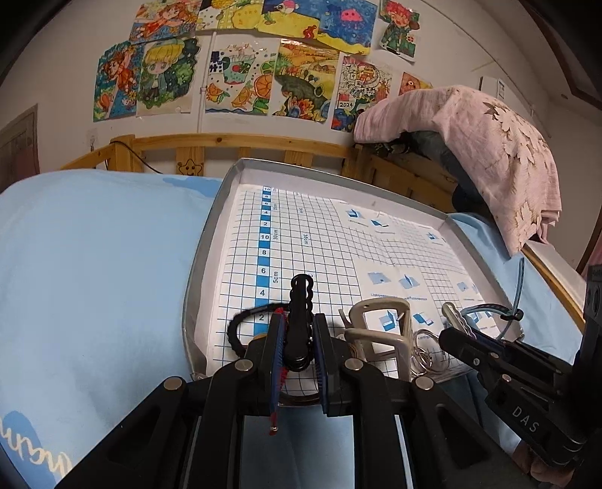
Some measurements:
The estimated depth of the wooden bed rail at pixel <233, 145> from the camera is 81.5 centimeters.
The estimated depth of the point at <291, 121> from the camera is 84.8 centimeters.
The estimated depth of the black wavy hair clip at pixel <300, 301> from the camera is 12.3 centimeters.
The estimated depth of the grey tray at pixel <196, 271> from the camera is 13.7 centimeters.
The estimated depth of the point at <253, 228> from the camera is 21.4 centimeters.
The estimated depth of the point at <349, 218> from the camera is 27.4 centimeters.
